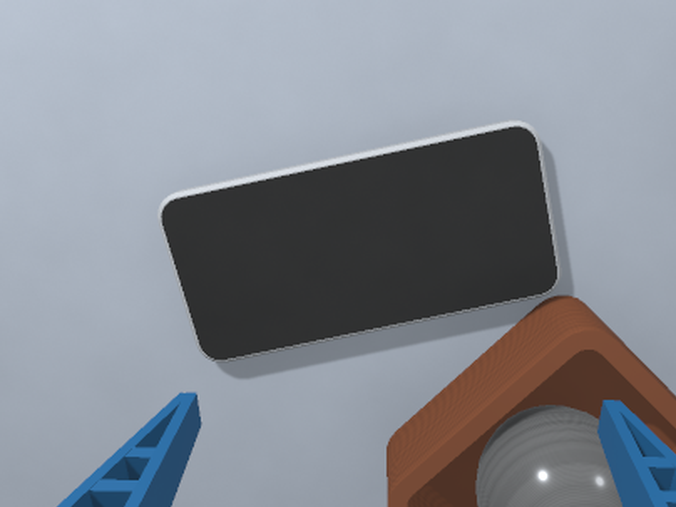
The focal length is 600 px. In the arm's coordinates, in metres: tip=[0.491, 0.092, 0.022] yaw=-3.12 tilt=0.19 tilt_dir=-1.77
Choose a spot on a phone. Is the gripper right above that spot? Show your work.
Phone: pixel (363, 241)
Spot straight below the gripper: (390, 266)
Offset right in the image ≈ -0.011 m
Offset up in the image ≈ 0.010 m
Image right, in the arm's axes = (cos(yaw), sin(yaw)) = (cos(-3.12), sin(-3.12)) = (-1.000, -0.022)
Image up, in the arm's axes = (-sin(yaw), cos(yaw)) = (0.022, -1.000)
Move = offset right * image right + offset up * image up = -0.011 * (-1.000, -0.022) + 0.010 * (0.022, -1.000) = (0.011, -0.010) m
New position = tip + move = (0.491, 0.092) + (0.011, -0.010) = (0.502, 0.082) m
Distance to move = sqrt(0.011^2 + (-0.010)^2) = 0.015 m
Lined up (within 0.02 m)? 0.015 < 0.02, so yes
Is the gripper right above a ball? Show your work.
Ball: pixel (546, 467)
Spot straight below the gripper: (390, 266)
Offset right in the image ≈ 0.055 m
Offset up in the image ≈ -0.059 m
Image right, in the arm's axes = (cos(yaw), sin(yaw)) = (cos(-3.12), sin(-3.12)) = (-1.000, -0.022)
Image up, in the arm's axes = (-sin(yaw), cos(yaw)) = (0.022, -1.000)
Move = offset right * image right + offset up * image up = 0.055 * (-1.000, -0.022) + (-0.059) * (0.022, -1.000) = (-0.056, 0.058) m
New position = tip + move = (0.491, 0.092) + (-0.056, 0.058) = (0.435, 0.150) m
Distance to move = sqrt((-0.056)^2 + 0.058^2) = 0.081 m
Lined up (within 0.02 m)? 0.081 >= 0.02, so no
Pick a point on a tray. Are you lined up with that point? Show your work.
Tray: pixel (511, 382)
Spot straight below the gripper: (390, 266)
Offset right in the image ≈ 0.046 m
Offset up in the image ≈ -0.038 m
Image right, in the arm's axes = (cos(yaw), sin(yaw)) = (cos(-3.12), sin(-3.12)) = (-1.000, -0.022)
Image up, in the arm's axes = (-sin(yaw), cos(yaw)) = (0.022, -1.000)
Move = offset right * image right + offset up * image up = 0.046 * (-1.000, -0.022) + (-0.038) * (0.022, -1.000) = (-0.047, 0.037) m
New position = tip + move = (0.491, 0.092) + (-0.047, 0.037) = (0.444, 0.129) m
Distance to move = sqrt((-0.047)^2 + 0.037^2) = 0.060 m
Lined up (within 0.02 m)? 0.060 >= 0.02, so no
